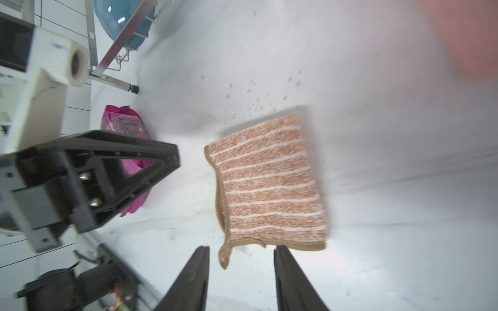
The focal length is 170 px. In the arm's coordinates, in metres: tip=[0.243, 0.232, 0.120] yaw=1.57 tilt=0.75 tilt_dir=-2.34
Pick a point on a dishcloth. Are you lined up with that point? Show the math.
Dishcloth: pixel (267, 182)
Where the gripper would land if it went straight down: (299, 211)
Offset right in the picture ≈ -0.036 m
Offset up in the picture ≈ 0.026 m
Picture right, in the arm's axes = (cos(yaw), sin(yaw)) = (cos(1.57), sin(1.57)) = (0.001, 1.000)
Picture up, in the arm's axes = (-sin(yaw), cos(yaw)) = (-1.000, 0.001)
Move = offset right × picture right + offset up × picture up = -0.036 × (0.001, 1.000) + 0.026 × (-1.000, 0.001) = (-0.026, -0.036) m
Goal = tip + move = (0.243, 0.232) + (-0.026, -0.036) = (0.217, 0.196) m
Distance to move = √((-0.026)² + (-0.036)²) = 0.044 m
Lined up (within 0.02 m)? 0.044 ≥ 0.02, so no
